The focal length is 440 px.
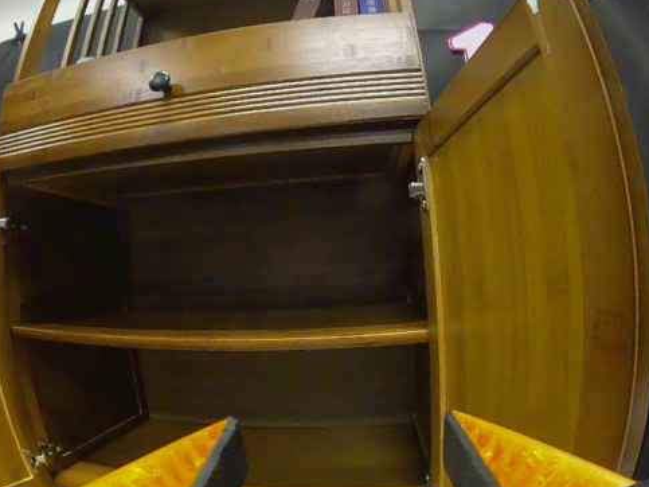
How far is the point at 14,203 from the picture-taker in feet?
1.61

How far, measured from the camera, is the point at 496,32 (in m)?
0.21

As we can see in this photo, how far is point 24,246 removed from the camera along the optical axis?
0.52 meters

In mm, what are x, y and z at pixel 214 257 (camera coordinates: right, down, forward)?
(-223, 34, 852)

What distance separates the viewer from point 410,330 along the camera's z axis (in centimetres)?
45.4

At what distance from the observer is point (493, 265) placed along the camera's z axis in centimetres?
27.1

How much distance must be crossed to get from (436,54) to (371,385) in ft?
3.04

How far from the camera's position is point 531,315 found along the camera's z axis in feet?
0.71

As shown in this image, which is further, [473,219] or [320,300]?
[320,300]

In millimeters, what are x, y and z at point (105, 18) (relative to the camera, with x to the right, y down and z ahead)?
(-535, -602, 802)

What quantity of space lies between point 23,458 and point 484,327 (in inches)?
24.38

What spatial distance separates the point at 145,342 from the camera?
0.46 meters

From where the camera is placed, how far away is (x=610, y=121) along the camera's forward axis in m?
0.13

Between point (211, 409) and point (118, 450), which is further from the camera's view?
point (211, 409)

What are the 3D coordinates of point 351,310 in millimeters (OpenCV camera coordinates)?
(43, 123, 691)

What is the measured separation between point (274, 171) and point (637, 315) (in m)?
0.49

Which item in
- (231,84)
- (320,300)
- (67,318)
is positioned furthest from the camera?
(320,300)

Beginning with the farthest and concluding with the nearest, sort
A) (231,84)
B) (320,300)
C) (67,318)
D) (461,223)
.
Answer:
(320,300) > (67,318) > (231,84) > (461,223)

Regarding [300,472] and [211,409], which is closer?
[300,472]

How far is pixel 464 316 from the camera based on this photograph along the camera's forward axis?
0.34 m

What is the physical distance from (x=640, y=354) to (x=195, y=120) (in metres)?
0.45

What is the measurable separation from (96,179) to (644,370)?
1.948 ft

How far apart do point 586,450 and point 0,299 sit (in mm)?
629
